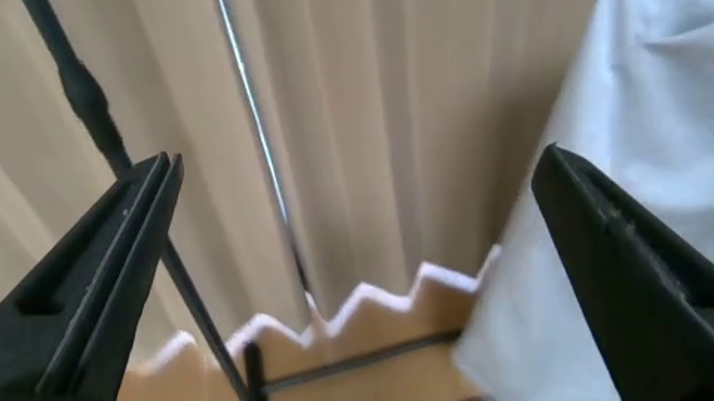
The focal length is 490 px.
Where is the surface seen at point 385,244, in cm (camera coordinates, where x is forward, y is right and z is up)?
(97.4, 5.4, -8.6)

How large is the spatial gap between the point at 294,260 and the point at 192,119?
13.96 inches

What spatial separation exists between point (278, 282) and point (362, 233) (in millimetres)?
197

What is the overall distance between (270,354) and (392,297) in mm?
303

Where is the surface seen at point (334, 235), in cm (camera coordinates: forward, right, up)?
(94.2, -4.4, -6.7)

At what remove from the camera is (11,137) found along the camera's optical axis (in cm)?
64.0

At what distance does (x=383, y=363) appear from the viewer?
1056mm

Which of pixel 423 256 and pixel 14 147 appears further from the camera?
pixel 423 256

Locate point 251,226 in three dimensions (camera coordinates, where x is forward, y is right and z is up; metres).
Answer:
(0.852, -0.188, -0.046)

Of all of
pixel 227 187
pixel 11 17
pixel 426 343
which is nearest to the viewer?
pixel 11 17

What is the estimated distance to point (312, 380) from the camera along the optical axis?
104.2 centimetres

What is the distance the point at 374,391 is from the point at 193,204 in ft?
1.78

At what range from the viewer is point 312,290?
102.3 cm

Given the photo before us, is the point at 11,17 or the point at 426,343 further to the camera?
the point at 426,343

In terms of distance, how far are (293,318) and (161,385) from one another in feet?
1.12

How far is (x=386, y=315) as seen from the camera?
113.1 cm

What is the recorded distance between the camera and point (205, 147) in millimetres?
730

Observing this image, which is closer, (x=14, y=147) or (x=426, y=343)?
(x=14, y=147)

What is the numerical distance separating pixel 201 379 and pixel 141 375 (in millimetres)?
148

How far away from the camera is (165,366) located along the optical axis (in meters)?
1.09

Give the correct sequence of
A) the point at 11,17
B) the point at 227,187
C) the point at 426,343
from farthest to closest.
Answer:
1. the point at 426,343
2. the point at 227,187
3. the point at 11,17

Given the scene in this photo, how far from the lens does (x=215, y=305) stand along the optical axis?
99.6cm

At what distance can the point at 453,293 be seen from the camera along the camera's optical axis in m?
1.15
